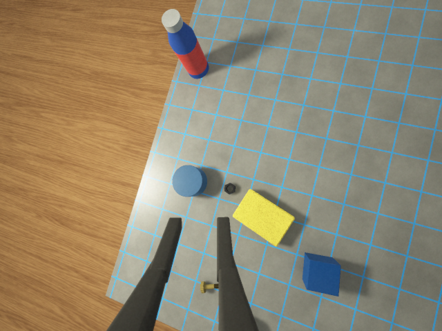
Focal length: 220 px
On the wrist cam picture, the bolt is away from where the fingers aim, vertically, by 264 millimeters down.
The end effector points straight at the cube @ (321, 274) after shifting 168 millimeters to the right and 194 millimeters down.
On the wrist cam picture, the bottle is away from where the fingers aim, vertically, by 147 millimeters up.
